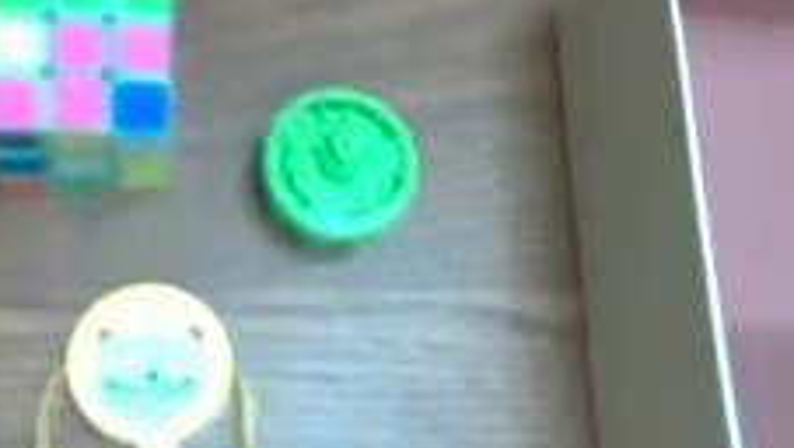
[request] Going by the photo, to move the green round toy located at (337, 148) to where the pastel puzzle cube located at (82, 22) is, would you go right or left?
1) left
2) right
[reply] 1)
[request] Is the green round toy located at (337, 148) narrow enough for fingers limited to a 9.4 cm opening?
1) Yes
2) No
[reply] 1)
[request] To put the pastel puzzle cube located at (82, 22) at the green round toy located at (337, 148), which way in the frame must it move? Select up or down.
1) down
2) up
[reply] 1)
